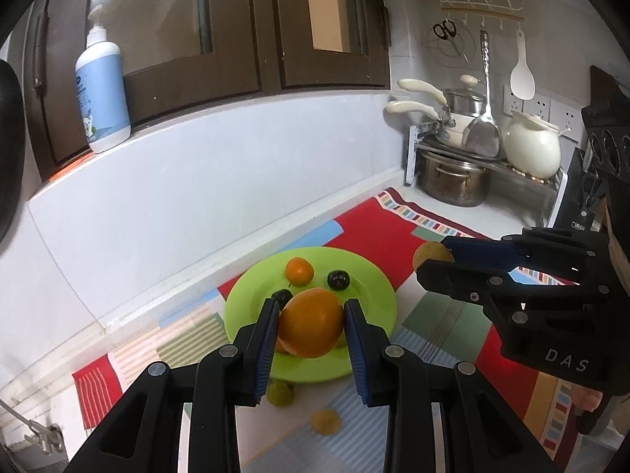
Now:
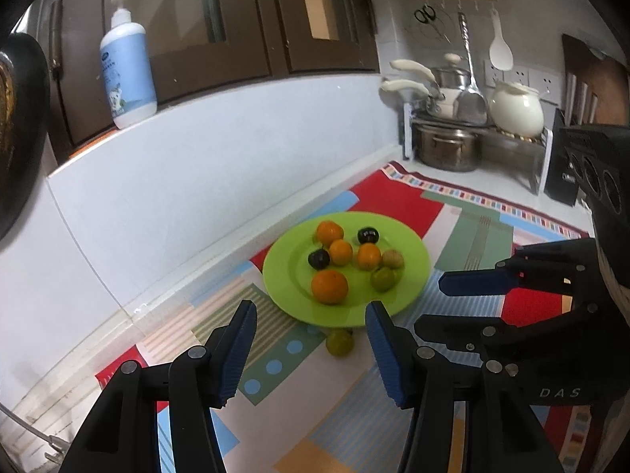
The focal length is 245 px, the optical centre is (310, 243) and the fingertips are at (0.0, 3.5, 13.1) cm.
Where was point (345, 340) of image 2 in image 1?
[285, 393]
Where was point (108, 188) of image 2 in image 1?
[83, 213]
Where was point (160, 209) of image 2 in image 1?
[132, 235]
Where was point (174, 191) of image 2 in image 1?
[146, 218]
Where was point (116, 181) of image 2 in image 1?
[90, 207]
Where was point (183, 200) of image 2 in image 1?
[155, 226]
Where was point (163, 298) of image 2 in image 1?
[134, 315]
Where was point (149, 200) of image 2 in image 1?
[122, 226]
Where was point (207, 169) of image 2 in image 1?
[179, 197]
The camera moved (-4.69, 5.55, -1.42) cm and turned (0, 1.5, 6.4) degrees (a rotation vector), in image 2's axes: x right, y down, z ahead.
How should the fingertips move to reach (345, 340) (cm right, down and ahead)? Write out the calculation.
In image 1: (285, 393)
Lens distortion: too large to triangulate
Depth by eye ≈ 21.8 cm
Right of the camera ≈ 3.3 cm
Down from the camera ≈ 9.3 cm
From the fingertips = (right, down, depth) − fingertips = (3.3, 9.3, 21.8) − (0.0, 3.5, 13.1) = (3.3, 5.8, 8.7) cm
Between the fingers? no
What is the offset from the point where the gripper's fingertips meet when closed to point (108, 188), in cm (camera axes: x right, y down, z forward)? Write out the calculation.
In image 1: (83, 213)
Lens distortion: too large to triangulate
Depth by eye ≈ 18.9 cm
Right of the camera ≈ -21.5 cm
Down from the camera ≈ -5.8 cm
From the fingertips = (right, down, depth) − fingertips = (-21.5, -5.8, 18.9) − (0.0, 3.5, 13.1) = (-21.5, -9.3, 5.8) cm
Between the fingers? no
